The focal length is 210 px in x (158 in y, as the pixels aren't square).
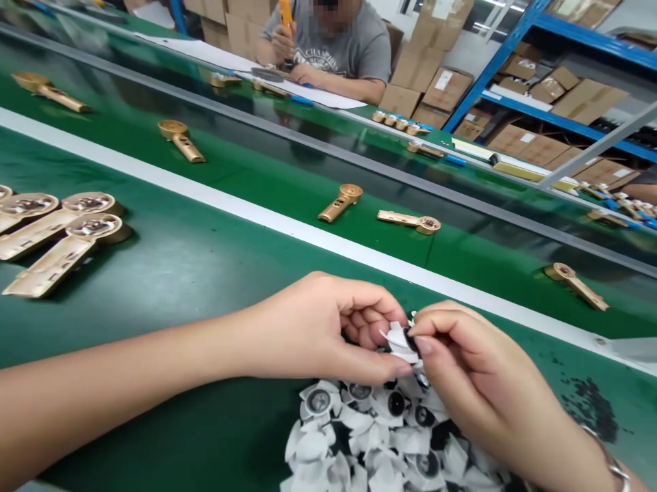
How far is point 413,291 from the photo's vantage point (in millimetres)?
283

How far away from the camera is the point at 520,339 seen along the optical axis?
264 millimetres

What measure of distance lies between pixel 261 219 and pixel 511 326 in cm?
40.7

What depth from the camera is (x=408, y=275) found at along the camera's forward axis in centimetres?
29.8

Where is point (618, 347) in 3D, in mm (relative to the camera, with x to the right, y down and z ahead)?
(446, 208, 276)

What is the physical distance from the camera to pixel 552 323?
0.283m

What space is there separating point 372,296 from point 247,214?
249 millimetres

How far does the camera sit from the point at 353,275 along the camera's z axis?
0.952 feet

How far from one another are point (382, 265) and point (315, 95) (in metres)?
0.973

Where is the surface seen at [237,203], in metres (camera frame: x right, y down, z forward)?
(-0.131, -0.082, 0.331)

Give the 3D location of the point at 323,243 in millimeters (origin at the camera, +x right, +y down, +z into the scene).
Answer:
(-6, -5, 314)

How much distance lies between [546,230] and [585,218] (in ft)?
1.247

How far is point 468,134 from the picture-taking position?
6.060 ft

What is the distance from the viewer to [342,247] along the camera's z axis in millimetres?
311

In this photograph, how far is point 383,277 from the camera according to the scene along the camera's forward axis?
0.956 ft

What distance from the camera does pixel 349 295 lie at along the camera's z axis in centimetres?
14.3
